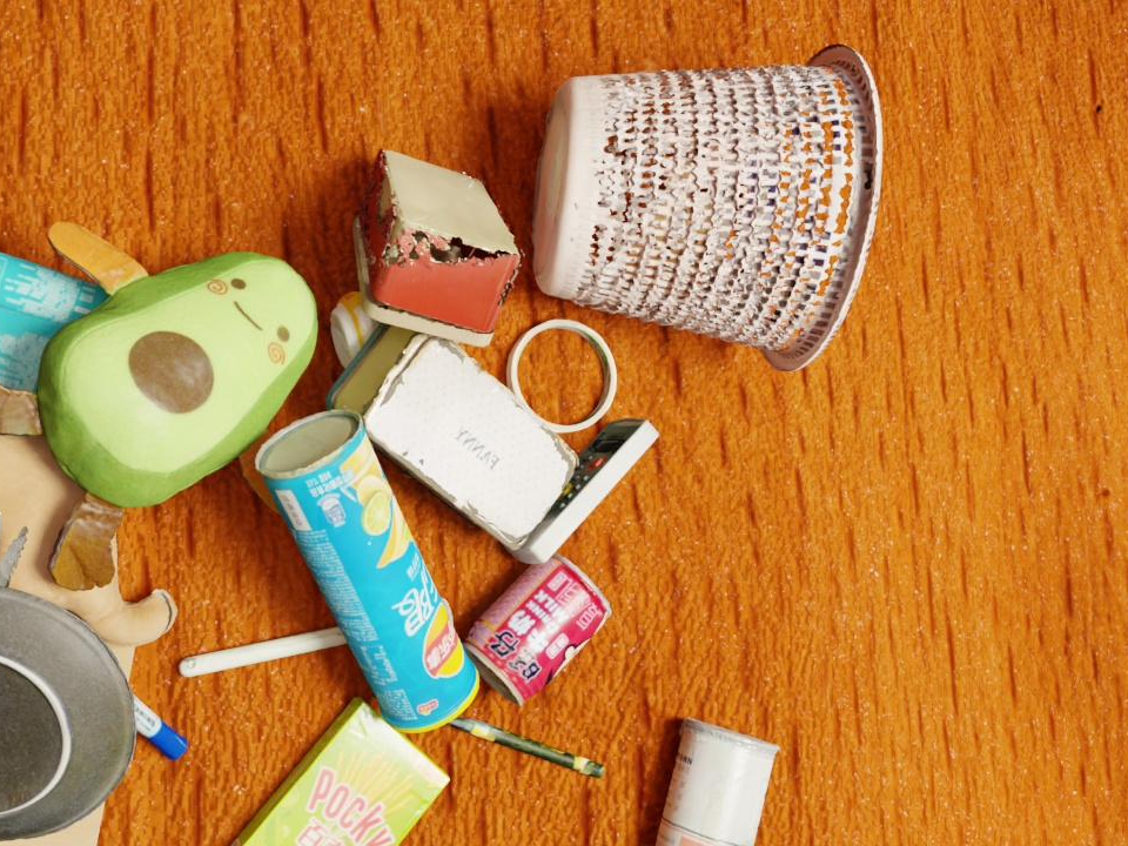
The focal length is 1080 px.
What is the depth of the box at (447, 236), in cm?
70.5
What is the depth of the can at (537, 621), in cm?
76.4
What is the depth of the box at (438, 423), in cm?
72.6
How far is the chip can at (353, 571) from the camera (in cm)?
68.6
